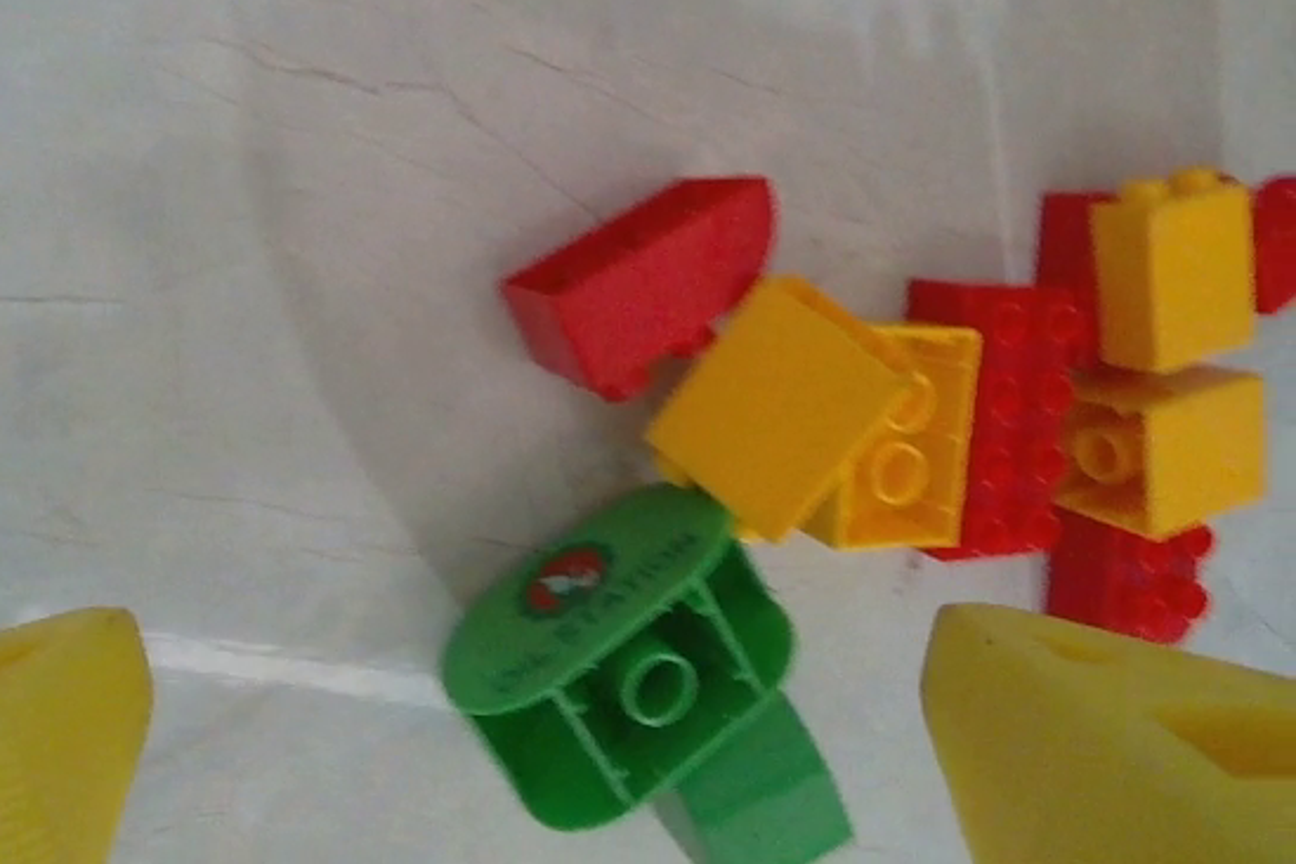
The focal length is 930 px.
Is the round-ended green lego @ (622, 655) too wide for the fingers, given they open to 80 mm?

nope

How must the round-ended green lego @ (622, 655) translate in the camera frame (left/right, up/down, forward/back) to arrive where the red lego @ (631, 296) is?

right by 2 mm, up by 63 mm and back by 0 mm

